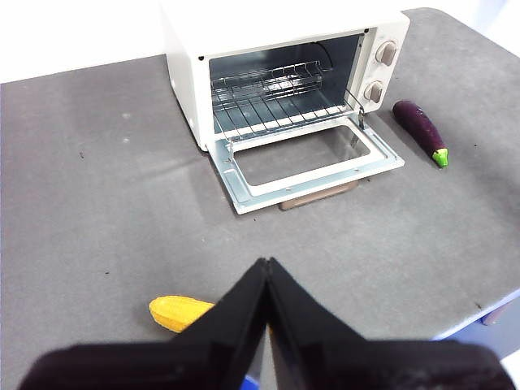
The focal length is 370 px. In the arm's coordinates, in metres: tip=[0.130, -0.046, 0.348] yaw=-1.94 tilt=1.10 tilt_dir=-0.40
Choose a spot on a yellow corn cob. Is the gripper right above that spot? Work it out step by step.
Yellow corn cob: at (174, 312)
Going straight down, the gripper lands: below the picture
Gap right in the picture ≈ -0.091 m
Gap up in the picture ≈ 0.131 m
Picture right, in the arm's axes = (cos(yaw), sin(yaw)) = (cos(-1.94), sin(-1.94)) = (-0.361, -0.933)
Picture up, in the arm's axes = (-sin(yaw), cos(yaw)) = (0.933, -0.361)
Move = gap right · picture right + gap up · picture up = -0.091 · (-0.361, -0.933) + 0.131 · (0.933, -0.361) = (0.155, 0.038) m
Target = tip + move = (0.130, -0.046) + (0.155, 0.038) = (0.285, -0.008) m
Length of the move = √(0.155² + 0.038²) = 0.160 m
Lined up (within 0.02 m)? 0.160 ≥ 0.02, so no
